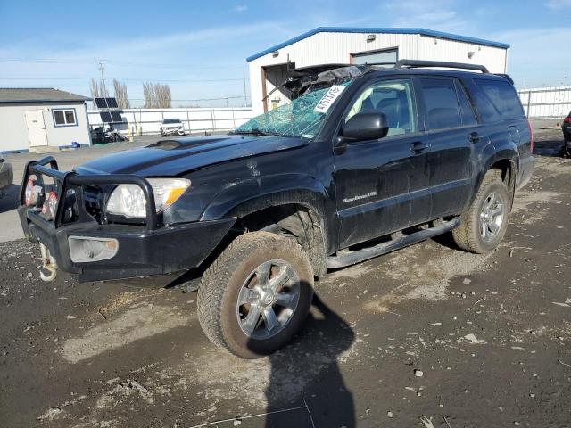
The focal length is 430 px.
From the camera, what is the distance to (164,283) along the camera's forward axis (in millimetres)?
2750

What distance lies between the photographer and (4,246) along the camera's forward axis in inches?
230

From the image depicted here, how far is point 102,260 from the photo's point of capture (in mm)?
2535

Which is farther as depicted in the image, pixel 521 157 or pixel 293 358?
pixel 521 157

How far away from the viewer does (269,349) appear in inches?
119

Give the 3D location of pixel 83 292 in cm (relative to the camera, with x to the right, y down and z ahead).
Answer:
(-197, 77, 422)

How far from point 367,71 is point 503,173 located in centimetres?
255

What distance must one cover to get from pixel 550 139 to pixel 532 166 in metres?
15.2

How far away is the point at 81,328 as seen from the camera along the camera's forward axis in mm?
3557

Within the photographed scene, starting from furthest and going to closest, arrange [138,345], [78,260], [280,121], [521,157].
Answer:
1. [521,157]
2. [280,121]
3. [138,345]
4. [78,260]

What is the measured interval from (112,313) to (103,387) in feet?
3.69

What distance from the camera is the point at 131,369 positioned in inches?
116

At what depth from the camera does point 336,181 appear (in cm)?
329

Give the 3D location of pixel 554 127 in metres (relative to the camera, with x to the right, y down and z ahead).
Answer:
(15.53, -5.02, 24.98)

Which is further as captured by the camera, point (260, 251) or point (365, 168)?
point (365, 168)

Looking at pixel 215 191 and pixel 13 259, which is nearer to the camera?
pixel 215 191

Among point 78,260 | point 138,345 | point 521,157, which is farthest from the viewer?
point 521,157

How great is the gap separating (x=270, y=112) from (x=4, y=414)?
3.10 metres

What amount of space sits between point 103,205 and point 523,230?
5.32 metres

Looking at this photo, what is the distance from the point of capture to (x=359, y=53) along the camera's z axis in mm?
19719

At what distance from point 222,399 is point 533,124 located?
3132 centimetres

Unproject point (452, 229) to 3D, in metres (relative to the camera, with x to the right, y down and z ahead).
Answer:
(1.74, 0.16, 4.50)

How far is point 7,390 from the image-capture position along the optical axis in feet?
9.07
